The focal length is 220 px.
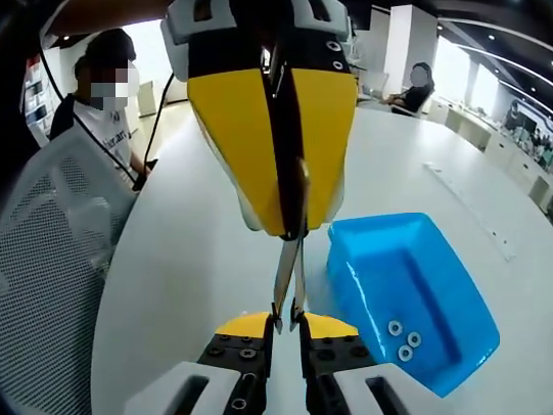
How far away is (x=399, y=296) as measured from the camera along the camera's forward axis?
176 mm

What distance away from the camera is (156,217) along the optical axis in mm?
259

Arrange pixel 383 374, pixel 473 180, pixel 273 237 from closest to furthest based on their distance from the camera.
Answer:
1. pixel 383 374
2. pixel 273 237
3. pixel 473 180

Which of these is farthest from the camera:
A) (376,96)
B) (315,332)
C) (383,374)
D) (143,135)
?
(376,96)

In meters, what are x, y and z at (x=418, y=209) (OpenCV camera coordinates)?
(0.221, 0.000, 0.285)

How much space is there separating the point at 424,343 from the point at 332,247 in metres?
0.133

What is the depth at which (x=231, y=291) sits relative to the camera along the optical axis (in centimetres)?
18.6

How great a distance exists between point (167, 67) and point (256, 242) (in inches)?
183.54

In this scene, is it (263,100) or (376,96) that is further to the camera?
(376,96)

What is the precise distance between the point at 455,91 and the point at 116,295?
5.115 metres

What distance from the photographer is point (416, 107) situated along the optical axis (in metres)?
1.647

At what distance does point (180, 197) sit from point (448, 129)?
46.30 inches

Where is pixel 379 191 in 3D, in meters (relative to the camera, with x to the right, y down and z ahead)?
(0.162, -0.026, 0.314)

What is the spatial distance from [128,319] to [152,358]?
4.8 centimetres

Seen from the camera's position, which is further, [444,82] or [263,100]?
[444,82]

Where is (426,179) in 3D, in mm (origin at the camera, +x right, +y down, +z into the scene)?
(301, -61, 357)

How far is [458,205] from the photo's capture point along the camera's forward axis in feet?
0.972

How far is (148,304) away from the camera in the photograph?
0.167 metres

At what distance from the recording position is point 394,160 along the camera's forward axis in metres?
0.405

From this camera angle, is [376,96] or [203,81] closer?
[203,81]

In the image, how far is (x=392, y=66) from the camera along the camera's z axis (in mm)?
2957

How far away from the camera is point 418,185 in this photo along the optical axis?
33.6 centimetres

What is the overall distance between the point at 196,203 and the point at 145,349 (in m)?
0.195
